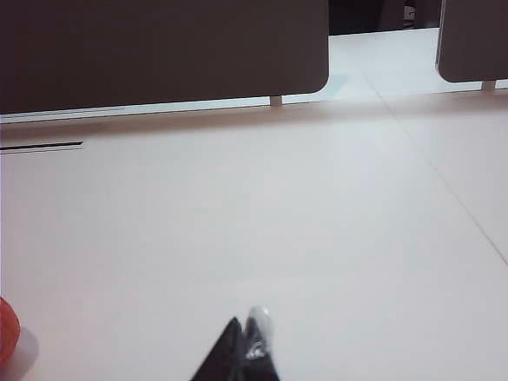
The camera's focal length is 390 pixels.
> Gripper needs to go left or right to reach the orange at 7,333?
Looks like left.
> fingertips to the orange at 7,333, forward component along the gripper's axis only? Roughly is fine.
Looks like 4 inches.
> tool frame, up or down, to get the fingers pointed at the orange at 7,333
You'd move down.
